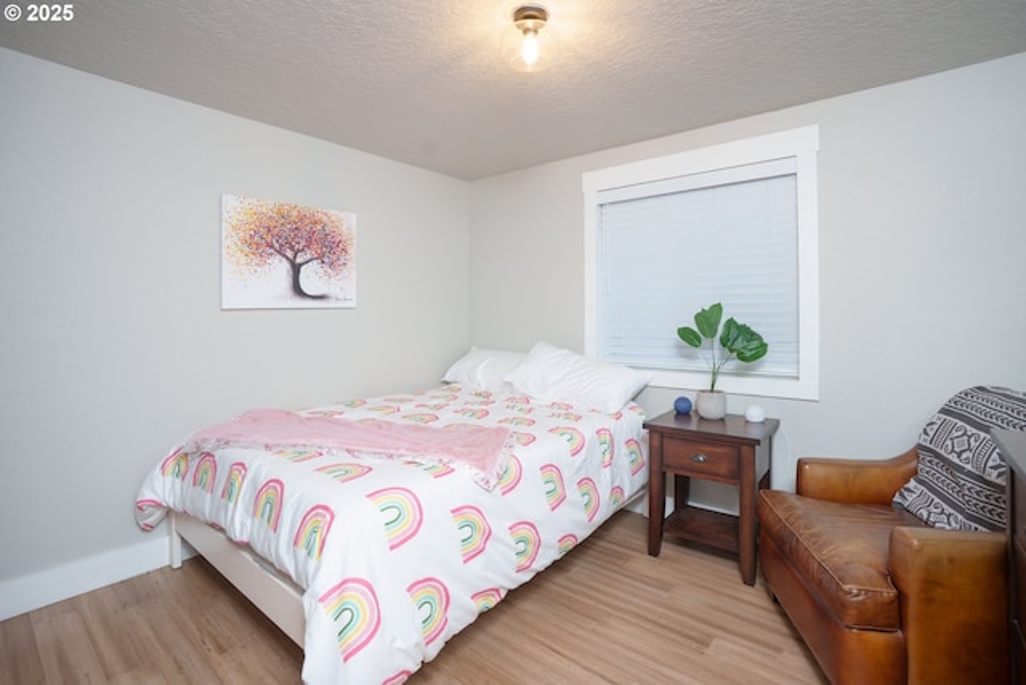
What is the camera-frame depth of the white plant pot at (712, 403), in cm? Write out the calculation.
Edge pixels: (694, 405), (726, 405)
Physical size across the view: about 17.4 cm
Size in the image = 726 - 694 = 32 px
Focal length: about 490 px
Depth = focal length * physical size / size in the image = 490 * 17.4 / 32 = 266.4 cm
